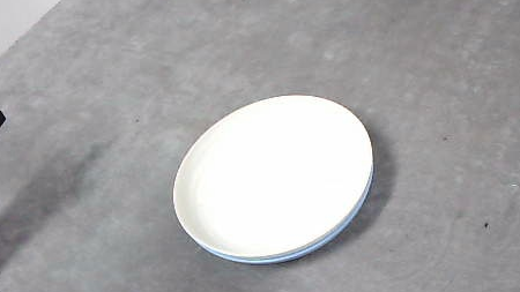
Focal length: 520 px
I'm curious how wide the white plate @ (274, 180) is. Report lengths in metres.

0.202m

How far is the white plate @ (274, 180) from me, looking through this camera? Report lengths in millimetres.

527mm

